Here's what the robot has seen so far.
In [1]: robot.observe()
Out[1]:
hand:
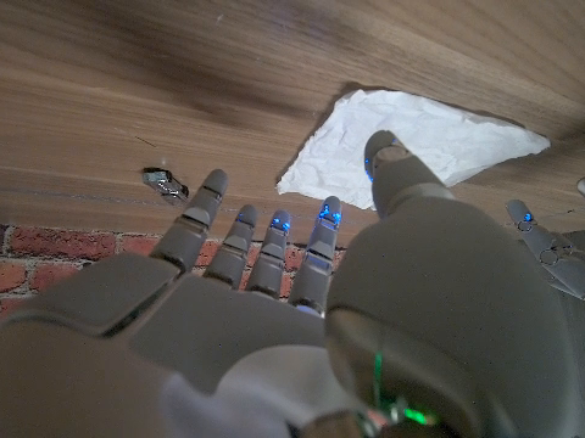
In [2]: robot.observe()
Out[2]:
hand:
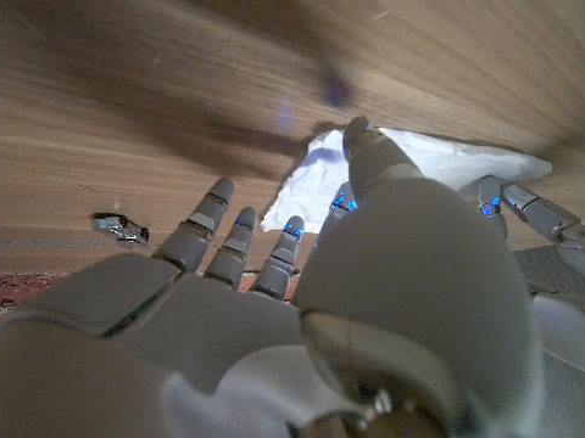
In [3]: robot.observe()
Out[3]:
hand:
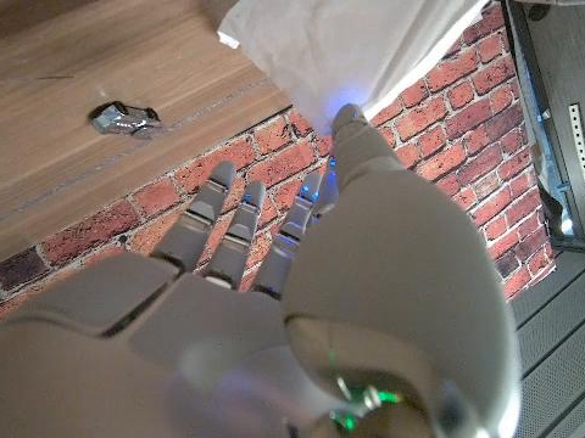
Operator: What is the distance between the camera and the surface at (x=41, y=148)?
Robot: I'd say 22.8 centimetres.
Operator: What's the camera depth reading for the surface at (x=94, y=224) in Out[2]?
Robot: That's 25.8 centimetres.
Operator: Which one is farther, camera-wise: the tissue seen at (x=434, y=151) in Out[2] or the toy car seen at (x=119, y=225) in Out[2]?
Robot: The farther one is the toy car.
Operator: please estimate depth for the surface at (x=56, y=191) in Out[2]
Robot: Its depth is about 20.9 centimetres.
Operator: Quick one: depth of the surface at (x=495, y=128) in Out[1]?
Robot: Somewhere near 22.2 centimetres.
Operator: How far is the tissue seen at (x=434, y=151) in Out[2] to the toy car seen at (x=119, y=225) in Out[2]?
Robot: Looks like 28.2 centimetres.
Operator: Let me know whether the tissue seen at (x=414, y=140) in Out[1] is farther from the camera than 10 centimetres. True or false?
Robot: True
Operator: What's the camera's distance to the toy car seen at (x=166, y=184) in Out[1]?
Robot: The toy car seen at (x=166, y=184) in Out[1] sits about 30.8 centimetres away.
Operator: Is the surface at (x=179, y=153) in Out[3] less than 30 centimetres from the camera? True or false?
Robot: False
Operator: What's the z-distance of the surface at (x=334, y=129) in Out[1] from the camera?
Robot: 22.5 centimetres or so.
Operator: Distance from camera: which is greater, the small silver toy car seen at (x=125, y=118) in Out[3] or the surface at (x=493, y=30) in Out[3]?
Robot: the surface at (x=493, y=30) in Out[3]
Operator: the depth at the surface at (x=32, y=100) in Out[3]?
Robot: 17.0 centimetres or so.
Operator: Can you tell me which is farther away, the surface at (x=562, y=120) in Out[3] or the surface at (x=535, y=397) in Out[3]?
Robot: The surface at (x=562, y=120) in Out[3] is the farther one.
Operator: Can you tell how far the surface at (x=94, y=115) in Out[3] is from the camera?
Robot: Looks like 22.7 centimetres.
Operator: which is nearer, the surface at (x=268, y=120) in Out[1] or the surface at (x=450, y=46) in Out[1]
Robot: The closer one is the surface at (x=450, y=46) in Out[1].
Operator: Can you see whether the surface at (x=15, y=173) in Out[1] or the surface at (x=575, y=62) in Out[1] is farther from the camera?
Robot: The surface at (x=15, y=173) in Out[1].
